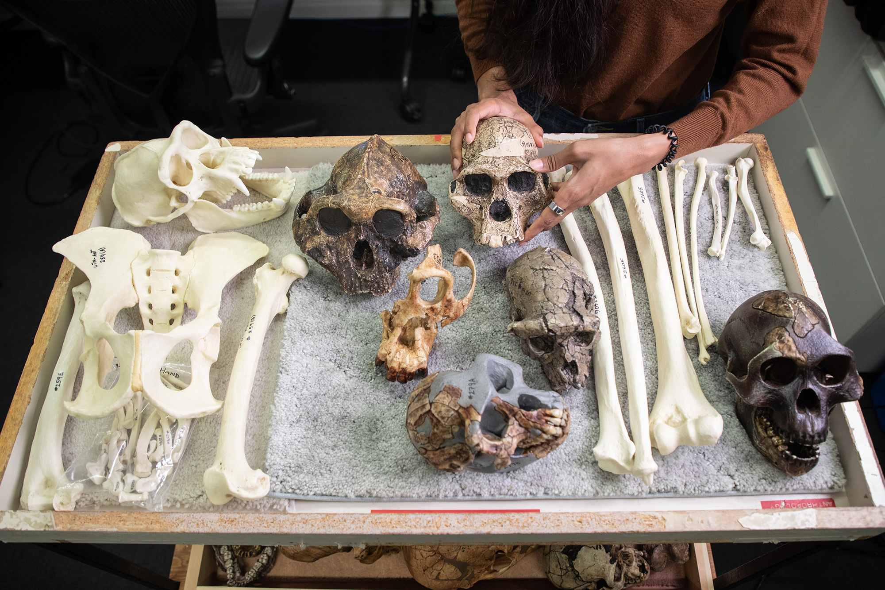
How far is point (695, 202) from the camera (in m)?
0.887
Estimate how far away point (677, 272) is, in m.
0.906
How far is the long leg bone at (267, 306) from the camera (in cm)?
81.8
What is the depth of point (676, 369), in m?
0.834
